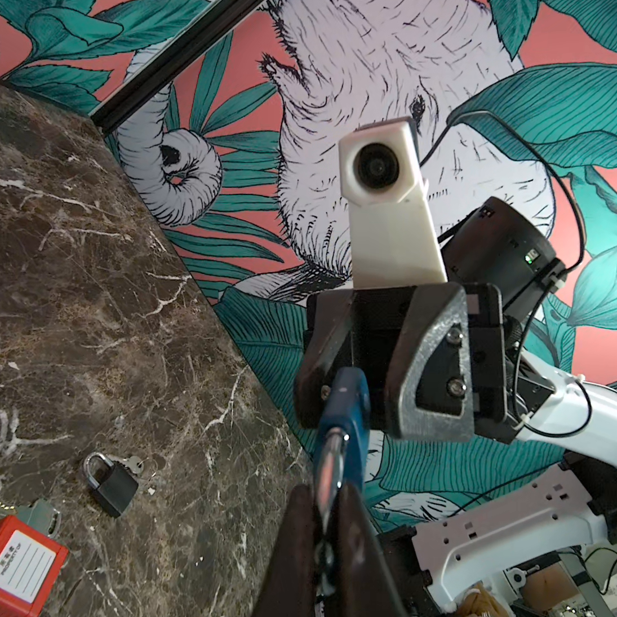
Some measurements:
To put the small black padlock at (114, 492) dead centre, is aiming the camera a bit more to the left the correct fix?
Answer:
yes
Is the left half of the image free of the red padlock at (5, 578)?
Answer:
no
